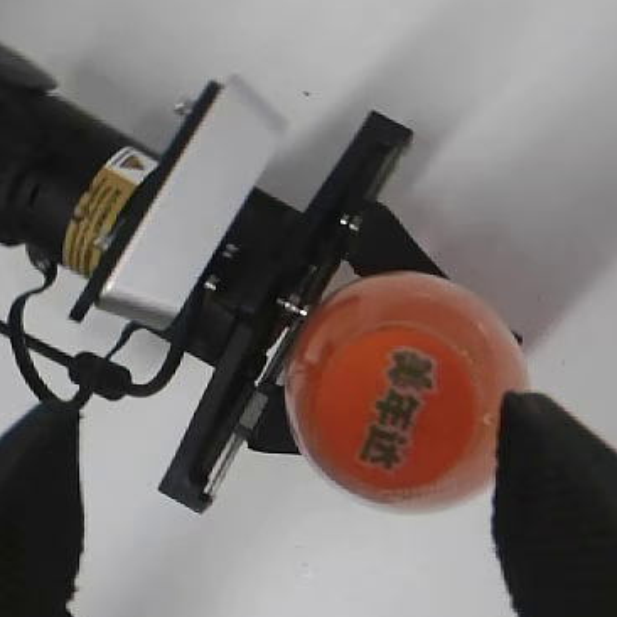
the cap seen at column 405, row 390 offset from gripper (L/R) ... 2.1 centimetres right
